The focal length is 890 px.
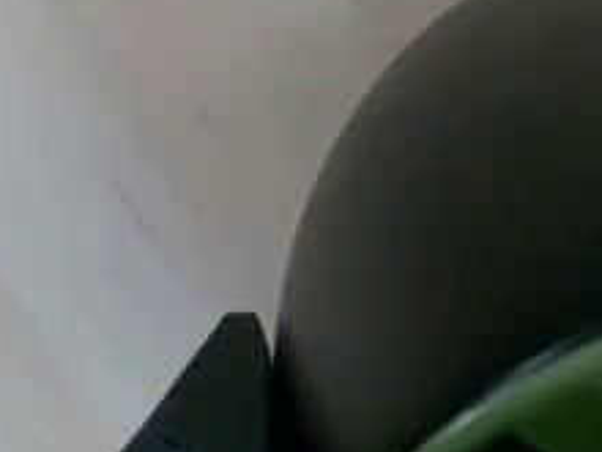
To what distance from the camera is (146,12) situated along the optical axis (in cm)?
16.4

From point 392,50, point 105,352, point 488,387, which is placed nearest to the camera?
point 488,387

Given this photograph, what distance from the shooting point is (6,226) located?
0.18m

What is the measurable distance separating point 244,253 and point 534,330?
0.12m

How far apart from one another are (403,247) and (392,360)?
11mm

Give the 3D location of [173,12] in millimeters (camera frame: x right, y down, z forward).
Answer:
(-24, -40, 163)

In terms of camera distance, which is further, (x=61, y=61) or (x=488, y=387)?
(x=61, y=61)

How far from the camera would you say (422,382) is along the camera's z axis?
0.07 metres

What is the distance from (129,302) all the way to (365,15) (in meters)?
0.07

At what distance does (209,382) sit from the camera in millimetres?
87

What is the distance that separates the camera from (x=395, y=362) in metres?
0.07

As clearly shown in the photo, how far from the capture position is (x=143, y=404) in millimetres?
190

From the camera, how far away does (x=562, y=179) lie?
0.233ft

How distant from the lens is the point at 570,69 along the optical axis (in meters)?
0.08

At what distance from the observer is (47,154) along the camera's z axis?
175 millimetres

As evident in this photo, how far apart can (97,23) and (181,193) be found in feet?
0.12

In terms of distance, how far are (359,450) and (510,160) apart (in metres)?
0.03

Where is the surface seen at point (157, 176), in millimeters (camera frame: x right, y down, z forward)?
(-29, -10, 174)

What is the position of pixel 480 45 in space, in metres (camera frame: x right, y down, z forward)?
(0.018, -0.018, 0.093)

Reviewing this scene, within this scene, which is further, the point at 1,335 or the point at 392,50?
the point at 1,335

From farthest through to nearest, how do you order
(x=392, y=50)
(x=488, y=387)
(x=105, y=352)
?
(x=105, y=352)
(x=392, y=50)
(x=488, y=387)

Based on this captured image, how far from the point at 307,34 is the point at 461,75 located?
7.6cm
